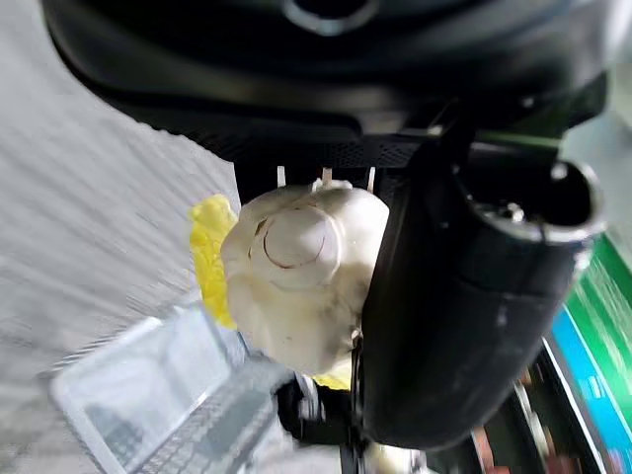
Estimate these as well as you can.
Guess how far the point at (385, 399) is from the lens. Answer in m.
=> I'd say 0.074 metres.
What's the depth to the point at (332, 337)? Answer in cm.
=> About 8.4 centimetres from the camera.
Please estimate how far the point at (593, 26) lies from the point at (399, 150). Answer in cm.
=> About 3.8 centimetres.
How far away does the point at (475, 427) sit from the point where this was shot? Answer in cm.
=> Roughly 7.4 centimetres from the viewpoint.
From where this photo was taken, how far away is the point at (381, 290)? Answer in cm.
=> Estimated at 7.0 centimetres.
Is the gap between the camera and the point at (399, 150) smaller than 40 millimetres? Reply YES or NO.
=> NO.
